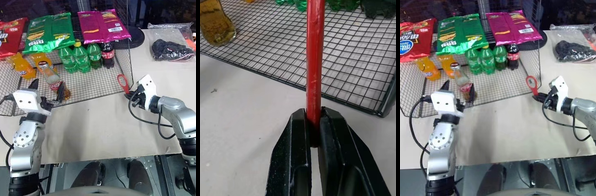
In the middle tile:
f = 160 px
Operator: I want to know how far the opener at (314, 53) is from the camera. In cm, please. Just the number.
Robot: 7.5
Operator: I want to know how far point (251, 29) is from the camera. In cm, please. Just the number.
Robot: 29.6
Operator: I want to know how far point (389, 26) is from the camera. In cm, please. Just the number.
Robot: 22.1
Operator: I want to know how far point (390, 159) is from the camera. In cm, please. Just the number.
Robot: 13.0
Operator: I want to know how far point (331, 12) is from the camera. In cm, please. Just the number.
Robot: 27.5
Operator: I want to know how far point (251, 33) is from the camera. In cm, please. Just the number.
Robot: 28.7
